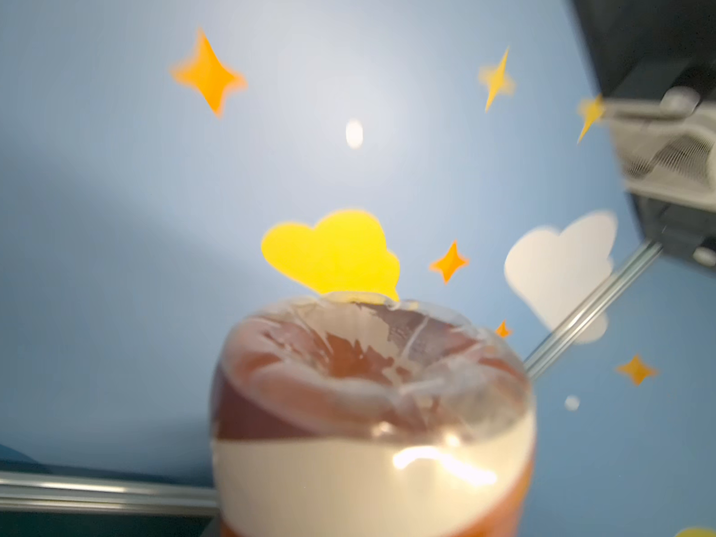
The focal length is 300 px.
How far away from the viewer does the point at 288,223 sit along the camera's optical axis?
1.202 feet

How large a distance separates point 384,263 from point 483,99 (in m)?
0.225

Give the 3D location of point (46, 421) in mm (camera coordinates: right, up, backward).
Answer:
(-404, -184, -360)

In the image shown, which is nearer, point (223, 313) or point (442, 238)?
point (223, 313)

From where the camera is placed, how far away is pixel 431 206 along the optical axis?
0.434 m

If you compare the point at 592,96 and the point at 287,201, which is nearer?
the point at 287,201

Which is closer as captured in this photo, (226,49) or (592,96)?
(226,49)

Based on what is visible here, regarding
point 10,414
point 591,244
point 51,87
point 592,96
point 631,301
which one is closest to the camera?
point 51,87

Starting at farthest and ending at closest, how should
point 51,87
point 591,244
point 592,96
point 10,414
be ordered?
point 591,244, point 592,96, point 10,414, point 51,87

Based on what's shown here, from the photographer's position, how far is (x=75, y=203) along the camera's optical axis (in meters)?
0.277

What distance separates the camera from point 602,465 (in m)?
0.587

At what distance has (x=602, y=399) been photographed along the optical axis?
0.631 meters

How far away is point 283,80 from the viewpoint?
0.302 metres

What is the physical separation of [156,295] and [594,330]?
0.842 m

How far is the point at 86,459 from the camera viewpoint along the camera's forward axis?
404 mm

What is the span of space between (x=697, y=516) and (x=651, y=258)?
43.4 cm

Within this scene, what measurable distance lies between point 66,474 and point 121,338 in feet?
0.809

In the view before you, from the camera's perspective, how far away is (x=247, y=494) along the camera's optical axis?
0.196 m

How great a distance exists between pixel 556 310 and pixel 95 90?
809 millimetres

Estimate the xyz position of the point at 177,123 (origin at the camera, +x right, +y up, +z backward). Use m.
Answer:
(-0.169, 0.125, -0.283)

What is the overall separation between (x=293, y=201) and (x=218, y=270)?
0.395 feet

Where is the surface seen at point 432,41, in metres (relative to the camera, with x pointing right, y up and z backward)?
(0.078, 0.222, -0.342)

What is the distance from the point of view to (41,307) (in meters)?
0.304
